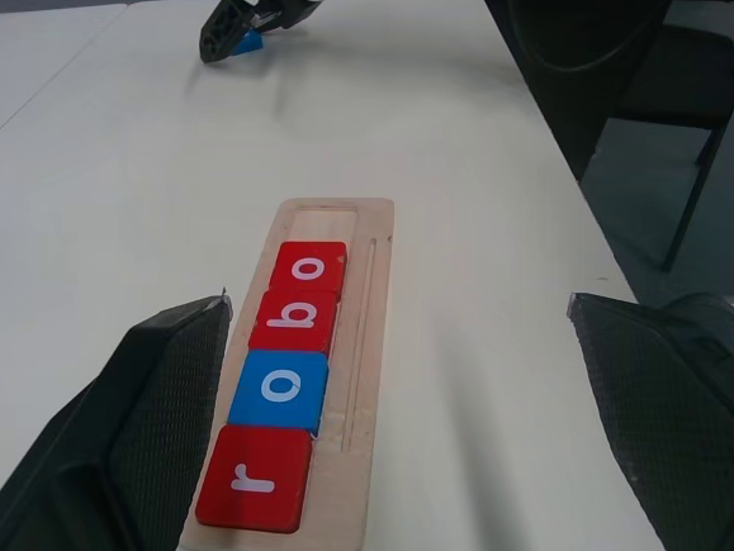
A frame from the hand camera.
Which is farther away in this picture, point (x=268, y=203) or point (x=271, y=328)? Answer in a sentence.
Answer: Of point (x=268, y=203) and point (x=271, y=328), the more distant from the viewpoint is point (x=268, y=203).
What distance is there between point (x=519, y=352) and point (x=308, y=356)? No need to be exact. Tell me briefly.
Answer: Straight-line distance, point (x=519, y=352) to point (x=308, y=356): 8 cm.
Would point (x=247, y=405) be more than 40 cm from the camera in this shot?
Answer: No.
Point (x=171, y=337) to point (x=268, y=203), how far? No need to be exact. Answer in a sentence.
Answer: The straight-line distance between point (x=171, y=337) and point (x=268, y=203) is 20 cm.
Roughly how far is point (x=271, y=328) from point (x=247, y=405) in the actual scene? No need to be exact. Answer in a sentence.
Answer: Point (x=271, y=328) and point (x=247, y=405) are 3 cm apart.
